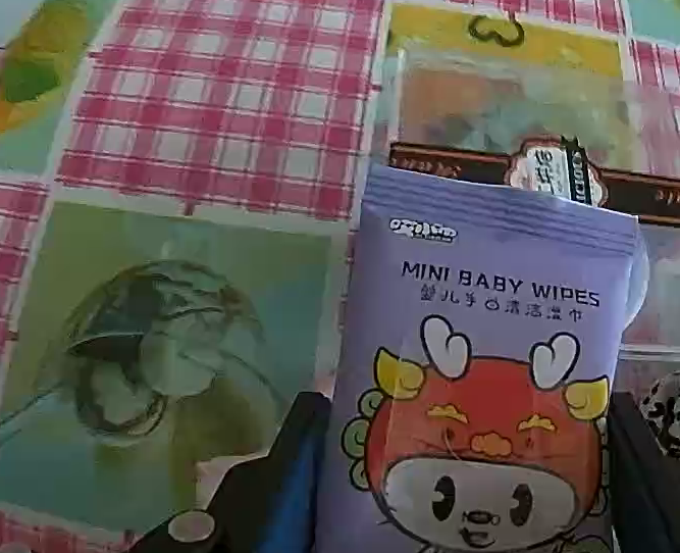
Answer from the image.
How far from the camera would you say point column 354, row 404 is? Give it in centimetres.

Close to 10.9 cm.

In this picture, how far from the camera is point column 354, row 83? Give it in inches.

Looks like 10.1 in.

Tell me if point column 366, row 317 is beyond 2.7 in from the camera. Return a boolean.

True

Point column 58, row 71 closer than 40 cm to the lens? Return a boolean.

True

